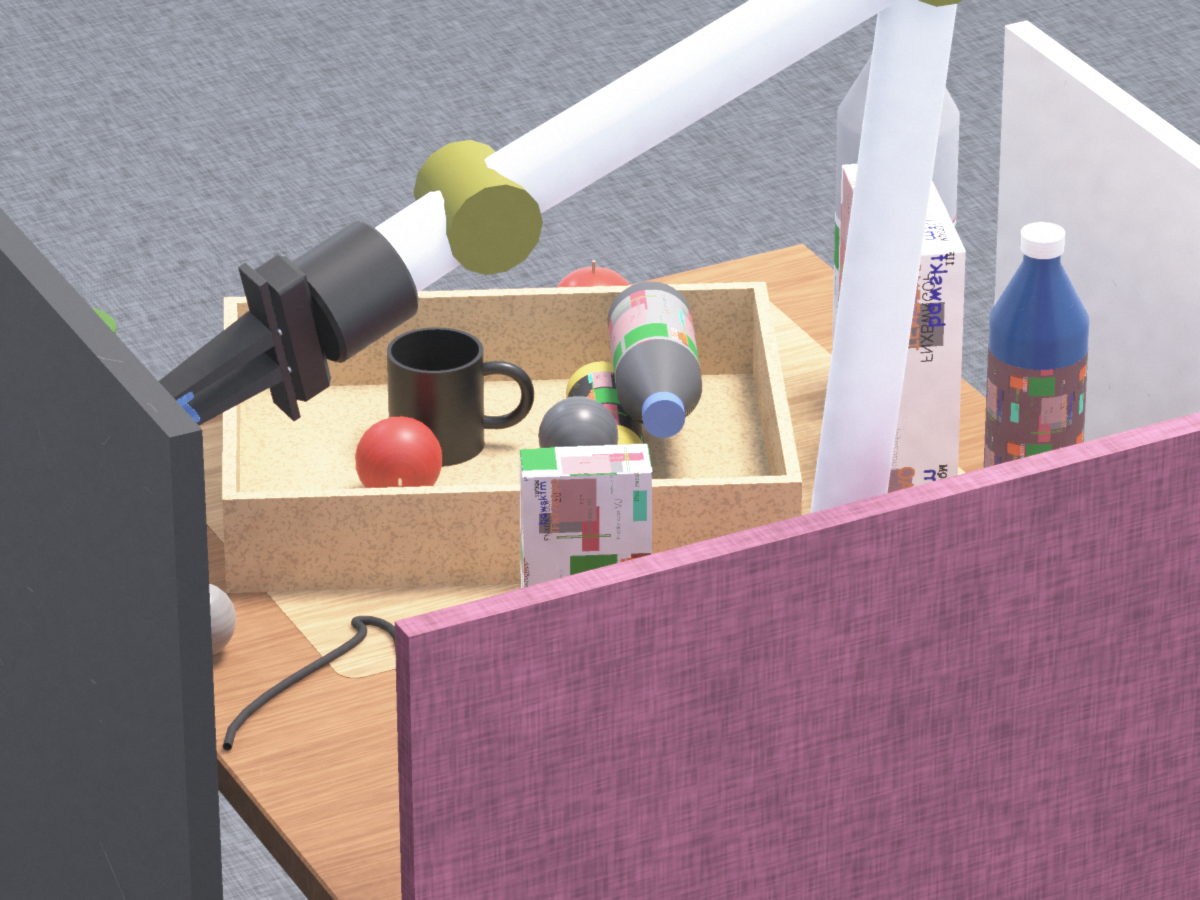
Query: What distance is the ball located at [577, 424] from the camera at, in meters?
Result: 3.73
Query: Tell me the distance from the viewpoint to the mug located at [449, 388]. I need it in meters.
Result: 3.83
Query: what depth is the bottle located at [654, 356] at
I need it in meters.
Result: 3.79
